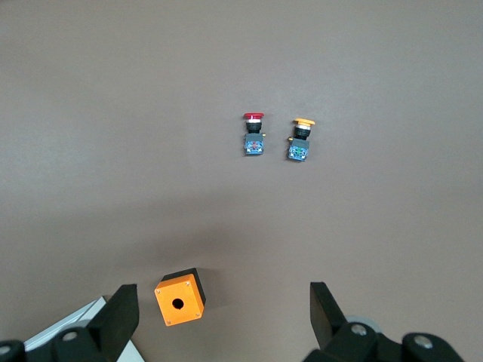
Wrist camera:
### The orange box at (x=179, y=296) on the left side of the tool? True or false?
true

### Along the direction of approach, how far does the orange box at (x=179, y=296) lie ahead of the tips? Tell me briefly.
Around 14.2 in to go.

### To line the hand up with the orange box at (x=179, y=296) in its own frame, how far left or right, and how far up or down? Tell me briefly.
Shift 4.1 in to the left and 7.7 in down.

